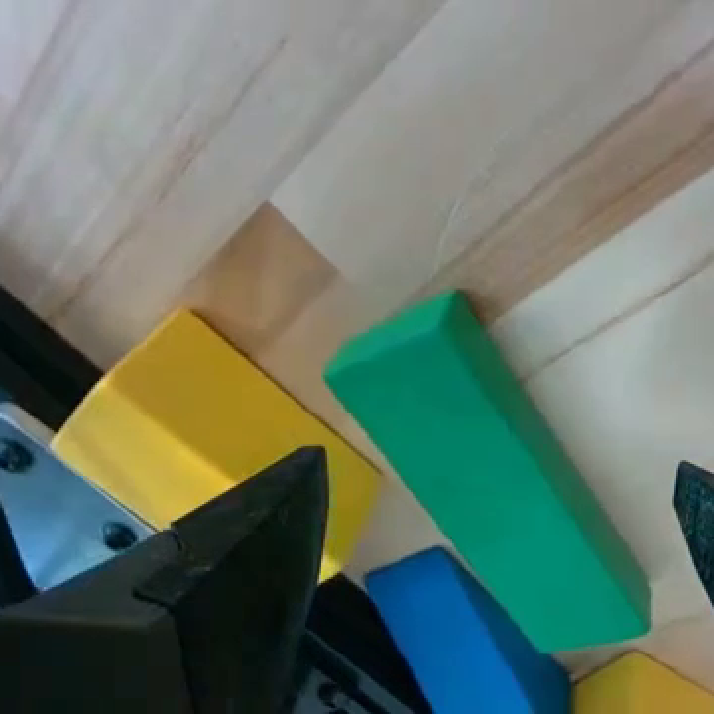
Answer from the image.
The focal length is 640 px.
If something struck the blue block at [482, 673] on its left as seen in the photo, would the blue block at [482, 673] move toward the edge or the middle of the frame?
Answer:
the edge
If the blue block at [482, 673] tows the yellow block at [183, 423] behind it, which way is the pair heading in the image, right or left?
Answer:
right
